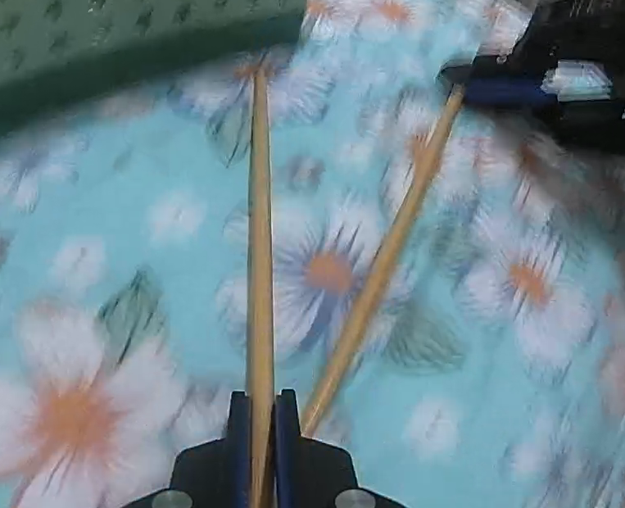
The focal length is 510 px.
Prompt: Which of the point at (464, 93) and the point at (439, 351) is at the front, depth-wise?
Response: the point at (439, 351)

Prompt: Which of the point at (586, 457) and the point at (559, 233) is at the front, depth-wise?
Response: the point at (586, 457)

Prompt: Which of the point at (234, 265) and the point at (62, 333) is at the front, depth-wise?
Response: the point at (62, 333)

